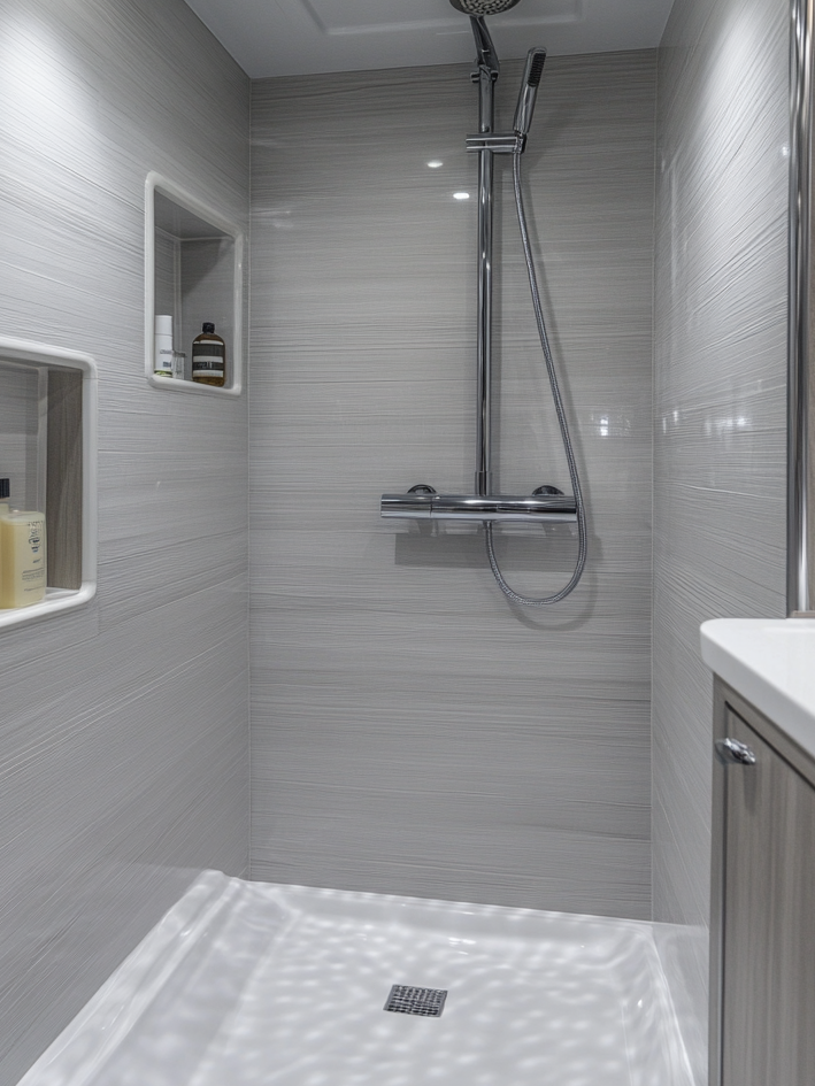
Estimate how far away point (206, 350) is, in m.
2.018
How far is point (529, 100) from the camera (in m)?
1.920
